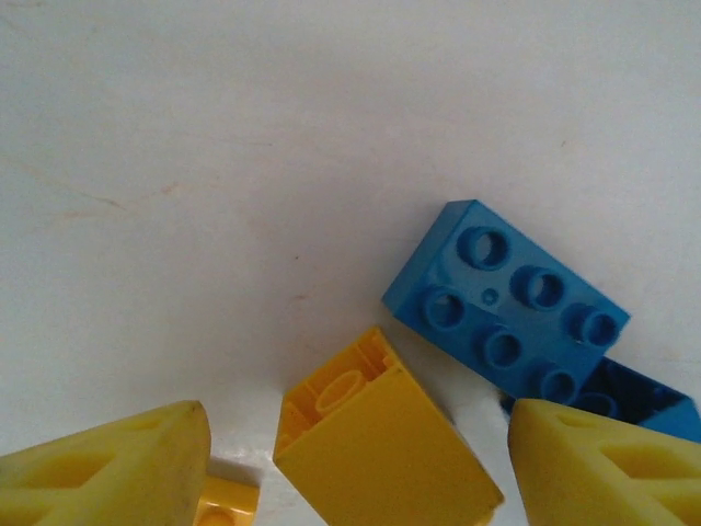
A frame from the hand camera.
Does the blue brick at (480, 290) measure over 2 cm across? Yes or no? yes
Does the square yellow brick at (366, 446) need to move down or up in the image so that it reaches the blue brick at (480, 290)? up
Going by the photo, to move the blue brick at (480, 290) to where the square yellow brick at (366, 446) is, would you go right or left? left
